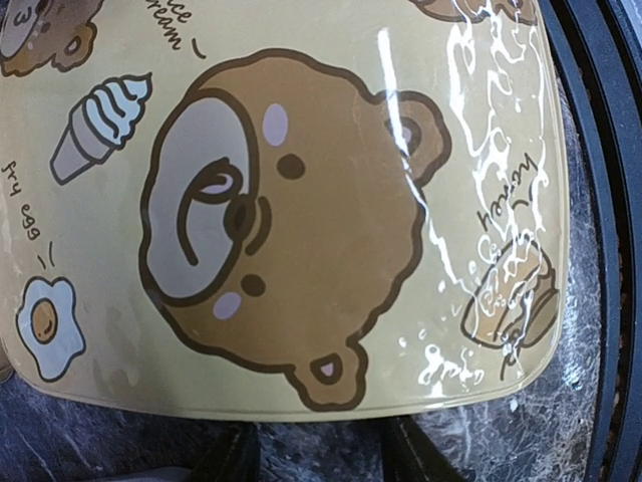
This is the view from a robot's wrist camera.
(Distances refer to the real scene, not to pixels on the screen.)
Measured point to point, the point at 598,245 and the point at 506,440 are 7.5 centimetres apart.
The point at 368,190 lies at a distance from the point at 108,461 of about 13.3 centimetres.
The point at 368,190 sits 7.7 centimetres from the camera.
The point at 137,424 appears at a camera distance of 9.5 centimetres.
